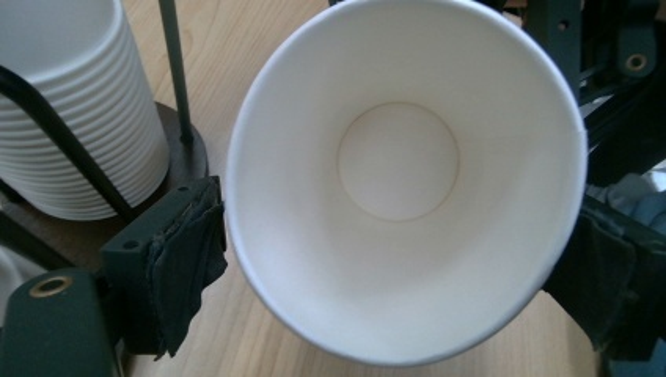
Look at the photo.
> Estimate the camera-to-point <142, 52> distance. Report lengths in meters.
0.261
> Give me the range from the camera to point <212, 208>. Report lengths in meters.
0.084
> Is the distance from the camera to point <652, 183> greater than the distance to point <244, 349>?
yes
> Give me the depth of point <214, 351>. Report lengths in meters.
0.174
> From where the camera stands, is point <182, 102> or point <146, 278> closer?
point <146, 278>
